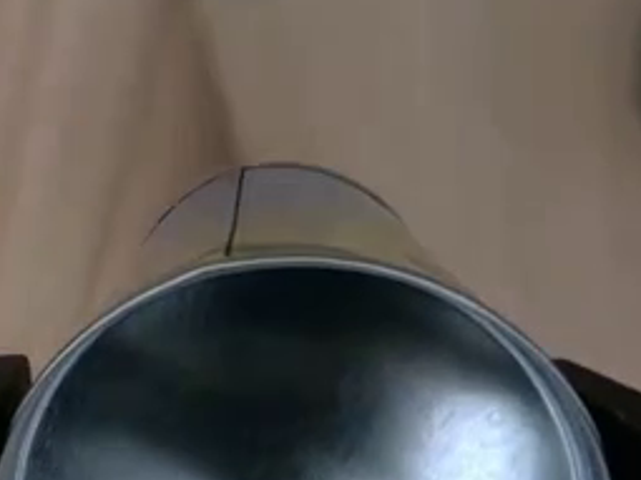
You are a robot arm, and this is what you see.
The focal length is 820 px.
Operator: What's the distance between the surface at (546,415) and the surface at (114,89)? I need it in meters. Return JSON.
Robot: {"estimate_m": 0.200}
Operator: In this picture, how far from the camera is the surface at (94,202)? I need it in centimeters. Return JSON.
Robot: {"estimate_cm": 25.8}
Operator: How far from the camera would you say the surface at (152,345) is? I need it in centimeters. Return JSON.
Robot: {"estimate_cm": 8.2}
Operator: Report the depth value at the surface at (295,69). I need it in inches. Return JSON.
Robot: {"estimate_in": 8.7}
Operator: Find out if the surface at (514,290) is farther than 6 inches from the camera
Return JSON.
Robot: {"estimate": true}
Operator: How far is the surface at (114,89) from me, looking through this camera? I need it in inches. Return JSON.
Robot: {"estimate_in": 10.0}
